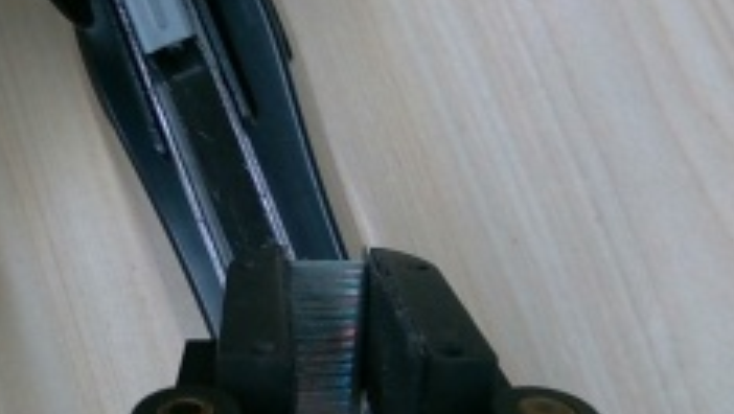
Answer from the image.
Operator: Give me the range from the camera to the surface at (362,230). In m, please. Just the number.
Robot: 0.188
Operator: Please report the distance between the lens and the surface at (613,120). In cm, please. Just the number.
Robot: 19.5
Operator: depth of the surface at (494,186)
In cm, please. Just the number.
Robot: 19.1
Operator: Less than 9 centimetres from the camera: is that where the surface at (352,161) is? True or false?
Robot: False.
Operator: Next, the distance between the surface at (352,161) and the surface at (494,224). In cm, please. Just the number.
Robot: 4.1
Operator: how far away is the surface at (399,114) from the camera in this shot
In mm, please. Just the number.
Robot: 193
